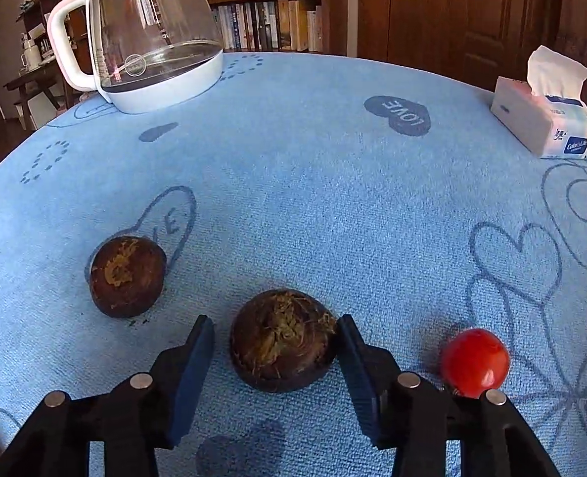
Would you say point 211,17 sits under 200 millimeters away from the camera? Reply YES or NO. NO
Would you say point 124,74 sits under 500 millimeters away from the camera? Reply YES or NO. YES
Would you say point 78,50 sits under 900 millimeters away from the camera? Reply YES or NO. NO
Would you say point 238,207 sits under 400 millimeters away from the camera? Reply YES or NO. YES
Would you say point 48,228 sits under 300 millimeters away from the camera? Reply YES or NO. YES
Would you say point 327,323 sits under 83 millimeters away from the camera? Reply YES or NO. NO
distance camera point 364,397
Answer in mm. 78 millimeters
What distance is there between point 48,228 and point 364,397? Answer in mm. 222 millimeters
